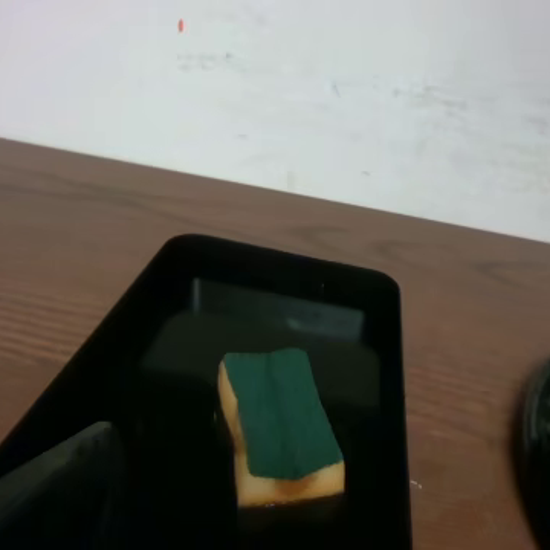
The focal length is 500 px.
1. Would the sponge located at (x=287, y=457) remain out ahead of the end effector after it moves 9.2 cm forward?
yes
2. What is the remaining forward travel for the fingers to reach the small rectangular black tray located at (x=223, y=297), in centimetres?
28.4
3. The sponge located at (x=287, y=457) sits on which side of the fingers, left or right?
left
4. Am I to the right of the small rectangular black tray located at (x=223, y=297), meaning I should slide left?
yes
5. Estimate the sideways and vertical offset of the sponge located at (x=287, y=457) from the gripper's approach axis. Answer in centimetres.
left: 2.0 and down: 12.2
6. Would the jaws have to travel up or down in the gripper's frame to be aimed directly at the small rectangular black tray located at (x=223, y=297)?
down
